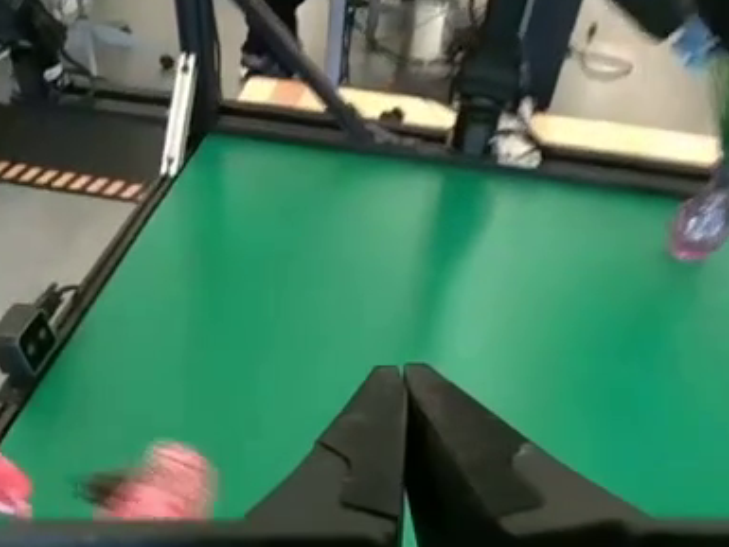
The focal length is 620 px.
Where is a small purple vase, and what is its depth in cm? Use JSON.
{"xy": [703, 220], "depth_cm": 66.0}
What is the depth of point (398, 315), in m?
0.602
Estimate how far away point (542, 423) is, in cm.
52.0
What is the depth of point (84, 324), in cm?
56.9
